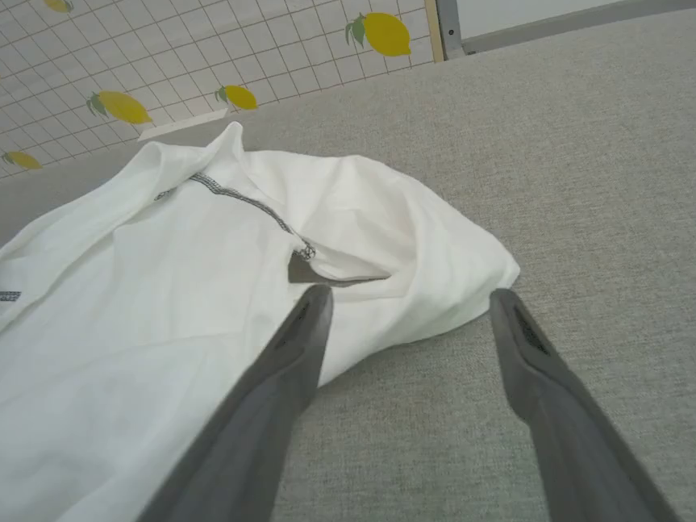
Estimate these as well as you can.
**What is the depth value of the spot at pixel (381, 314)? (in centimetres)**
~15.3 centimeters

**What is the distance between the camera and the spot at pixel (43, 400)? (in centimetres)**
~15.3 centimeters

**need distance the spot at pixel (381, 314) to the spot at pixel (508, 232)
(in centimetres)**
~8.1 centimeters

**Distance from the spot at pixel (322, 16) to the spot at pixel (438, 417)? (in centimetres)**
~79.3 centimeters

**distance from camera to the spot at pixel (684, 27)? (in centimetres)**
~26.1 centimeters

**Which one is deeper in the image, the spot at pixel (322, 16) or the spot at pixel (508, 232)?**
the spot at pixel (322, 16)

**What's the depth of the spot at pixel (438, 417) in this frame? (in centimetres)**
~14.8 centimeters

